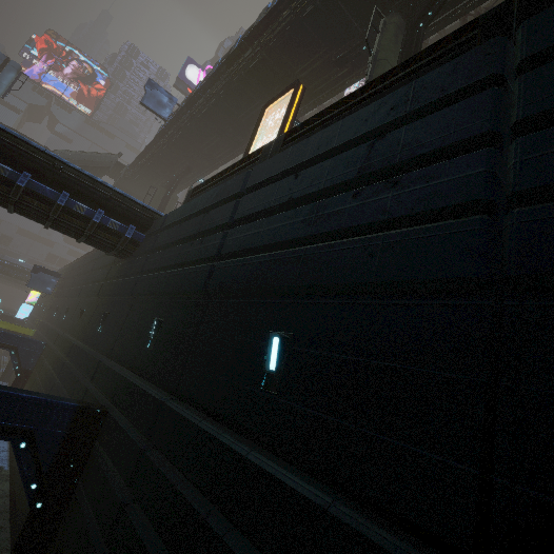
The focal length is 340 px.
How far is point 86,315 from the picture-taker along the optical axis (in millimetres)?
18228

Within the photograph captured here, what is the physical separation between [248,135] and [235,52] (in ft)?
20.3

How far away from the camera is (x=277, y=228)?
6566 mm

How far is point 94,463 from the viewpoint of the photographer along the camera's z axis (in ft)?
27.9

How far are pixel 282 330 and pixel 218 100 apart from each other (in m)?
21.7

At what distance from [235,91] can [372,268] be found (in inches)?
828

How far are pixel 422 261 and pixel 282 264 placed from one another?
8.51 ft

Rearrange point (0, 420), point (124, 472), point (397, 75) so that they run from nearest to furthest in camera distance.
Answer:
point (397, 75) < point (124, 472) < point (0, 420)

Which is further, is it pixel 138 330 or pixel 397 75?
pixel 138 330

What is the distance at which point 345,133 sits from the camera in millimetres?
6116

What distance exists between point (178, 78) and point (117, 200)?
50.6m

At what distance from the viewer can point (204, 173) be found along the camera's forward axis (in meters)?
32.8

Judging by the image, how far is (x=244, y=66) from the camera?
1924 cm

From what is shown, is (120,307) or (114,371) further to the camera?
(120,307)

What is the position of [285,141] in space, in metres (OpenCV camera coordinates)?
(0.24, -3.73, 9.05)

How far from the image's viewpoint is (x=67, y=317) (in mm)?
22788

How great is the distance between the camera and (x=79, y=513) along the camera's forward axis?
7.95 m

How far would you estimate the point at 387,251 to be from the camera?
429cm

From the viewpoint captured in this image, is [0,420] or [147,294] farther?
[147,294]

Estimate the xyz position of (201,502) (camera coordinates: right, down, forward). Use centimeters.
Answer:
(-110, 329, 511)

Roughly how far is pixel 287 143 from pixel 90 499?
9838 millimetres

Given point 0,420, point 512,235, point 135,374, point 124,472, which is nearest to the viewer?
point 512,235

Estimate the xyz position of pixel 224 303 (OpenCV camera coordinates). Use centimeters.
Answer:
(-113, 57, 735)
